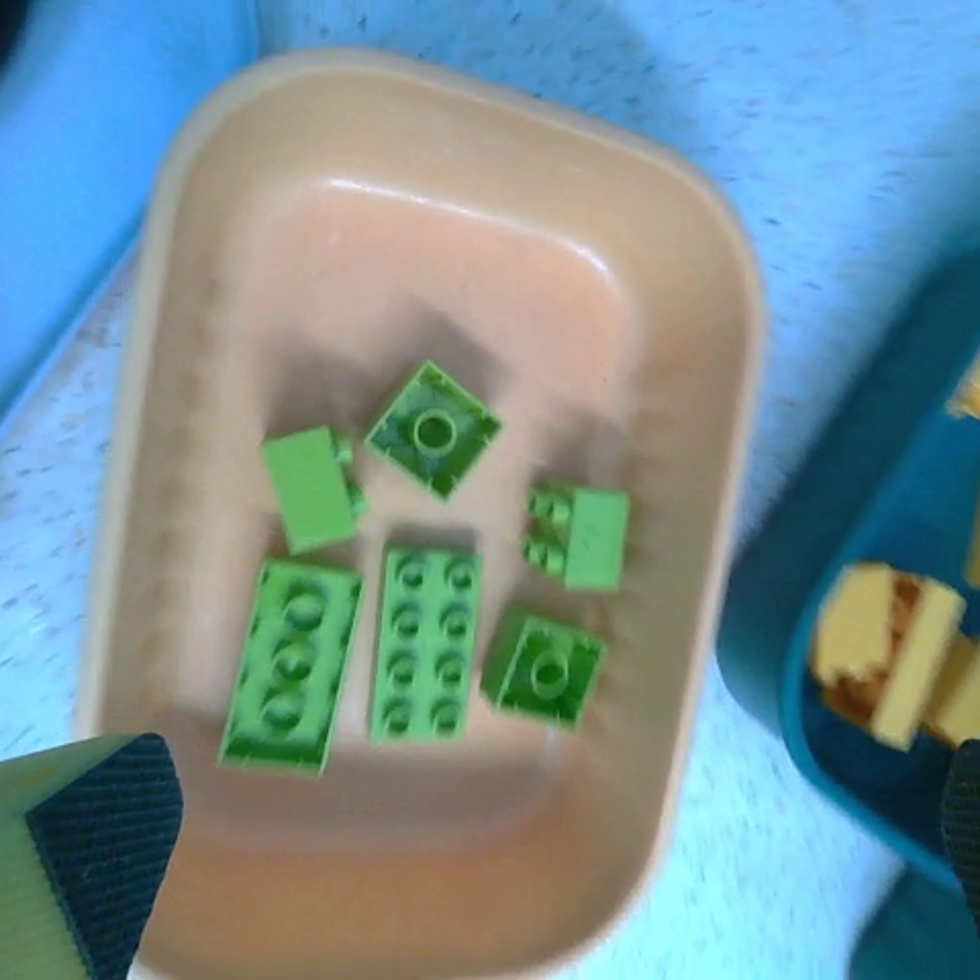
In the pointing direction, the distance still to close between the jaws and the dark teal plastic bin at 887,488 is 6.3 inches.
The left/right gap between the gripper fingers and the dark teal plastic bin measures 4.1 inches right.
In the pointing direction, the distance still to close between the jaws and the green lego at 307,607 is 5.3 inches.
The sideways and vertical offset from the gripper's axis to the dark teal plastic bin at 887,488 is 4.1 inches right and 1.7 inches down.
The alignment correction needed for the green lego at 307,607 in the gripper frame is 3.1 inches left and 2.8 inches down.
